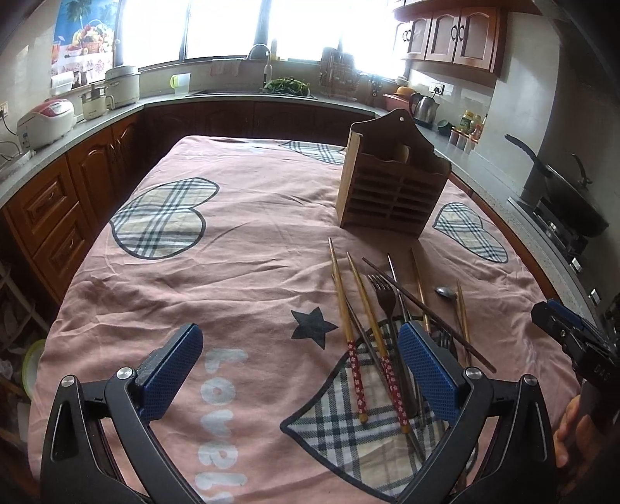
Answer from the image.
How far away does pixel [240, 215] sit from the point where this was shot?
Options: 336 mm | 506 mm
336 mm
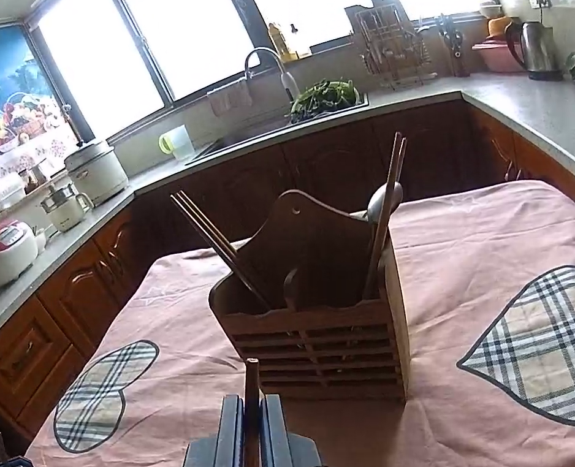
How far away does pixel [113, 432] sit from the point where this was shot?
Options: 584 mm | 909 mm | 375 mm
375 mm
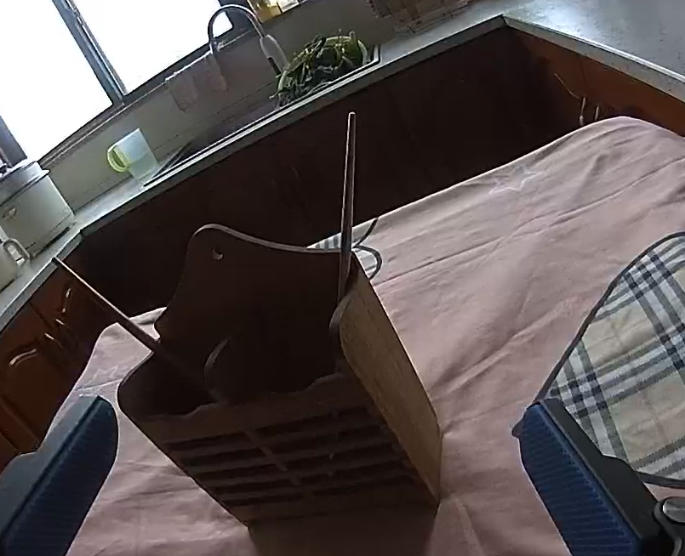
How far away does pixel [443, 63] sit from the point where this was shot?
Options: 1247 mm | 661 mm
1247 mm
